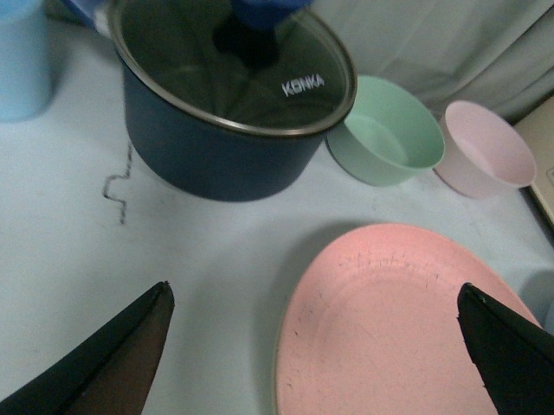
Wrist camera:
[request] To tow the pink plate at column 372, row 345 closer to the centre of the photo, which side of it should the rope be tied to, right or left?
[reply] left
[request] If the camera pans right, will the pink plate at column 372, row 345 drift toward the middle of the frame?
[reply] yes
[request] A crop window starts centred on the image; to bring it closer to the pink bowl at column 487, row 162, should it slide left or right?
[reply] right
